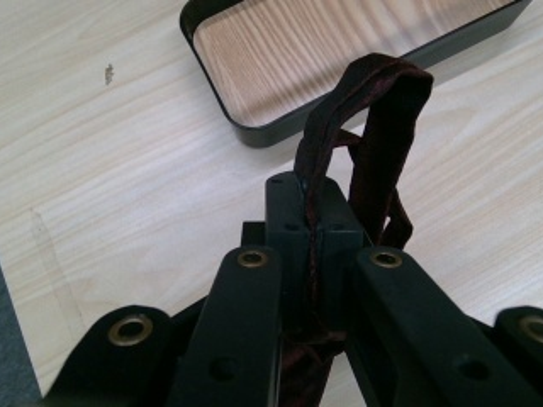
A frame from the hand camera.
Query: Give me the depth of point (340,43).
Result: 22.6 cm
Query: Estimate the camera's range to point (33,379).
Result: 79.6 cm
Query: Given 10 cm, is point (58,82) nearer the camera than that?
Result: nope
